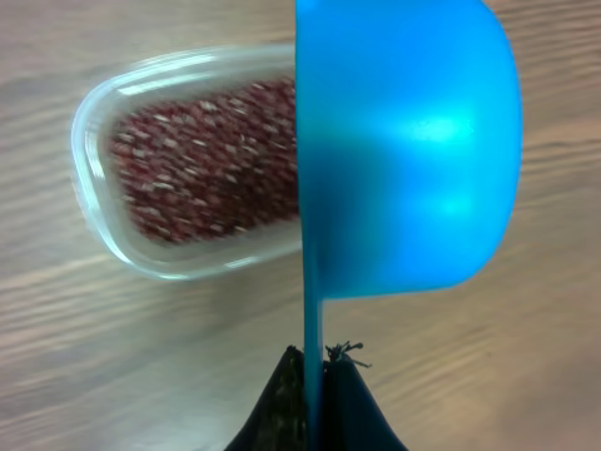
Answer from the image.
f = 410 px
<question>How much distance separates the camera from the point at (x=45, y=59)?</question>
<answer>The point at (x=45, y=59) sits about 26.3 cm away.</answer>
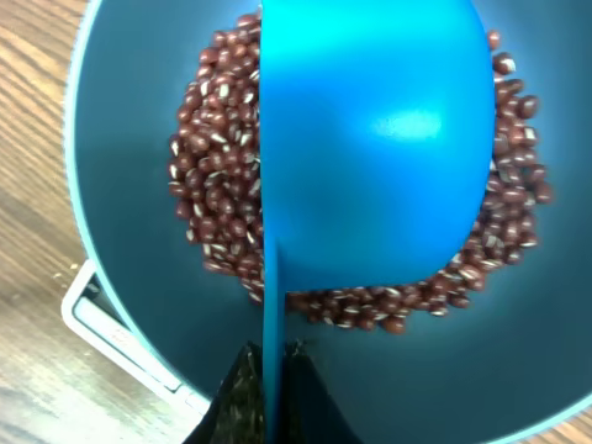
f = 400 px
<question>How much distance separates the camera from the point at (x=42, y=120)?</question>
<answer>The point at (x=42, y=120) sits about 20.6 cm away.</answer>
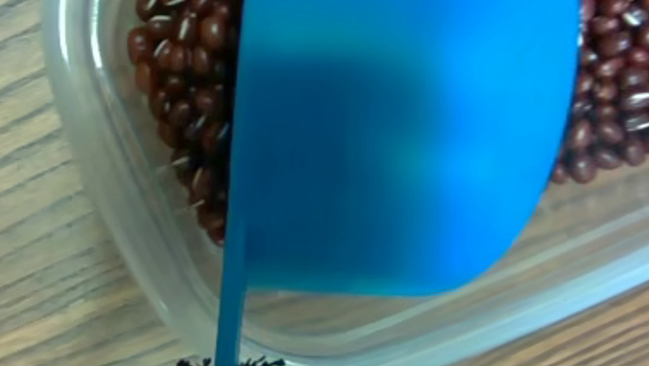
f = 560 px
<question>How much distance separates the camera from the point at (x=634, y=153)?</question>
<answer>The point at (x=634, y=153) sits about 14.9 cm away.</answer>
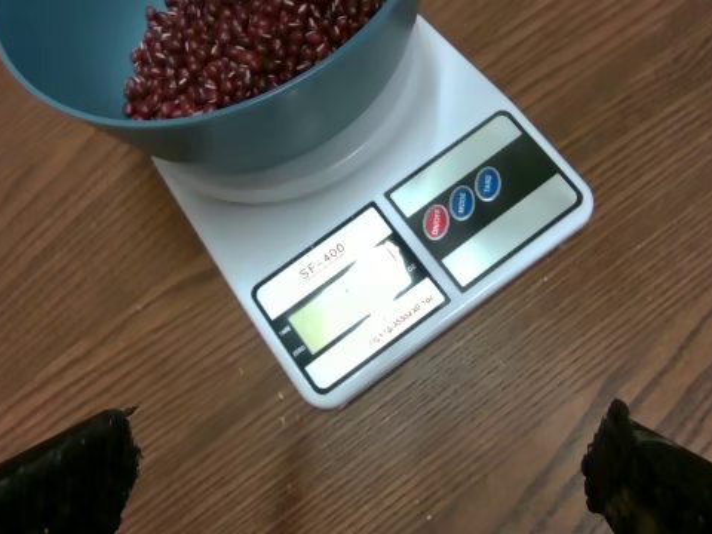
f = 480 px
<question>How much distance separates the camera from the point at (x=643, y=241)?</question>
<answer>The point at (x=643, y=241) sits about 20.8 cm away.</answer>
